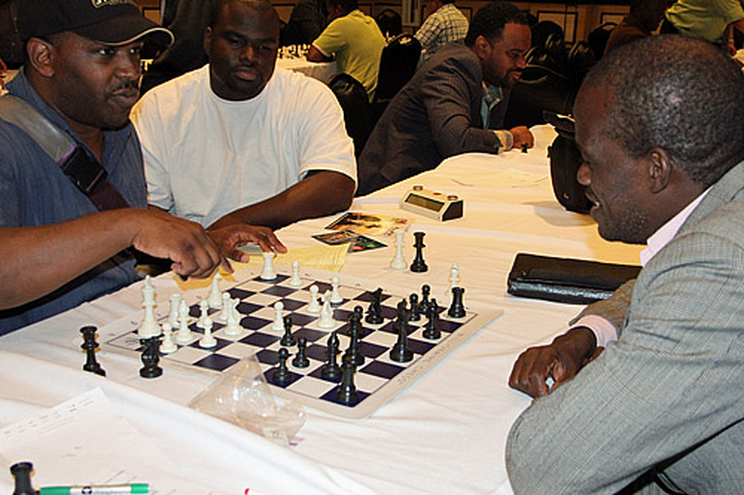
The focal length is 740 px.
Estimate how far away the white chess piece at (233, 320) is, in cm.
160.4
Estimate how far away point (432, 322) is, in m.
1.631
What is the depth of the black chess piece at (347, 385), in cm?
133.1
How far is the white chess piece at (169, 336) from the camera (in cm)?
152.5
